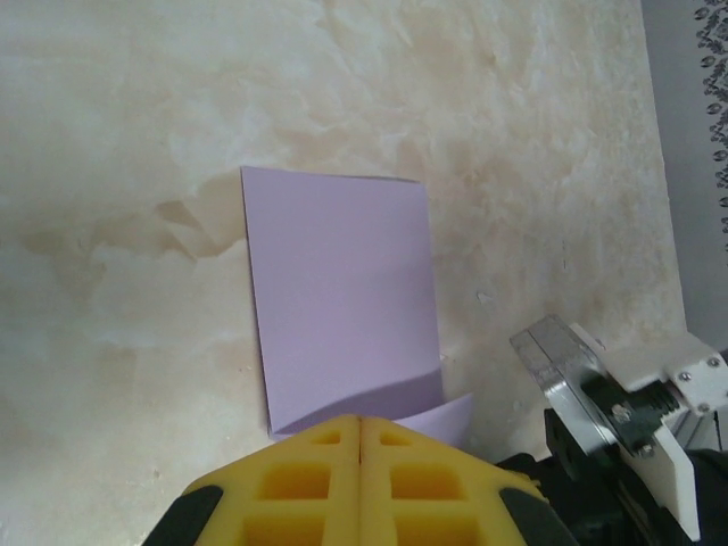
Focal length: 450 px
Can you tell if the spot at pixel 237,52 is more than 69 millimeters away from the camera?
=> yep
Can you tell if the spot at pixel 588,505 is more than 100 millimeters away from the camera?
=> yep
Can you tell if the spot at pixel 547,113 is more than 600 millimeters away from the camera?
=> nope
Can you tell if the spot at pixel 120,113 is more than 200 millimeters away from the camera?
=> nope
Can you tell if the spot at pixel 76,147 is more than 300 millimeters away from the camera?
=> nope
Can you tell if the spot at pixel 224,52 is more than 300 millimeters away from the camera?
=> nope
